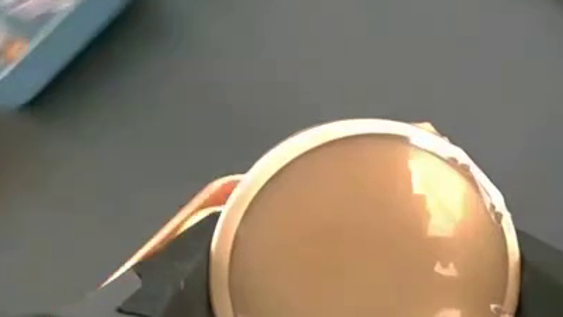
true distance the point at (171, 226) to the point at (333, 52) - 19 cm
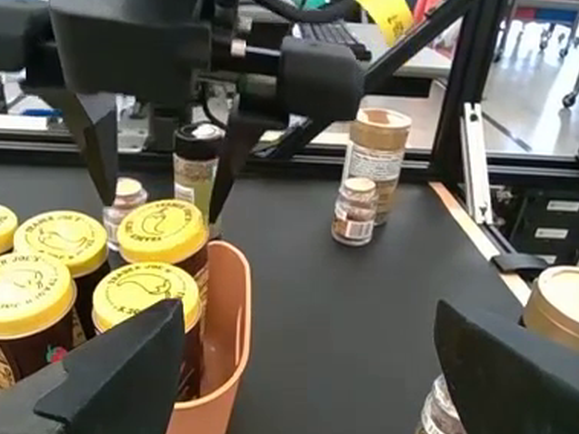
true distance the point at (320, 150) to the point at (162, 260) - 45 cm
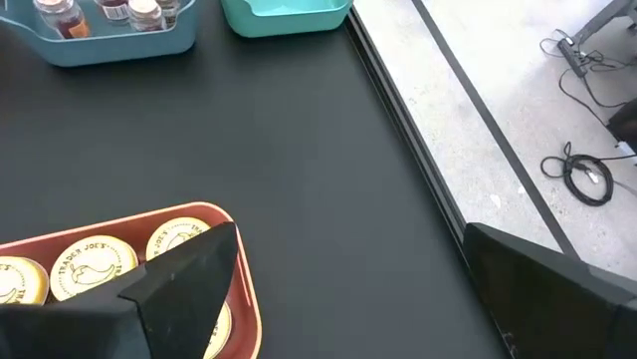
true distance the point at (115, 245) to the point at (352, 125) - 32 cm
